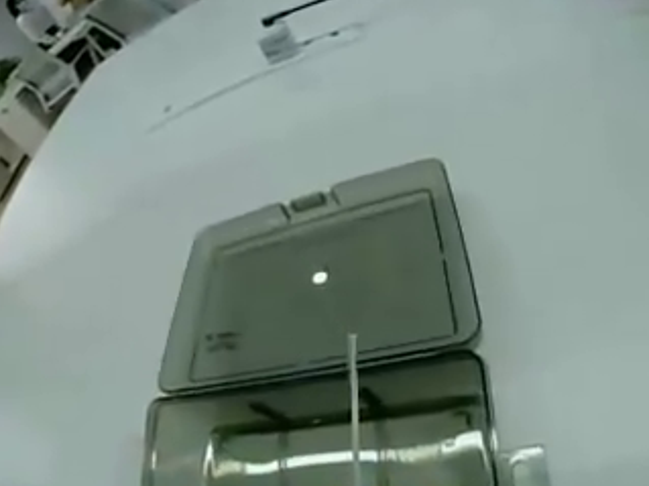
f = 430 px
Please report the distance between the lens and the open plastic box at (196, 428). 21.5 cm.
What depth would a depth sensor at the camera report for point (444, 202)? 21.5 cm.
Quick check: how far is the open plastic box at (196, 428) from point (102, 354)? 14.7 cm.
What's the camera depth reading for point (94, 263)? 39.4 cm.
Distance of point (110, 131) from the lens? 60.6 cm.
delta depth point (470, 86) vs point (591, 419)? 16.1 cm.
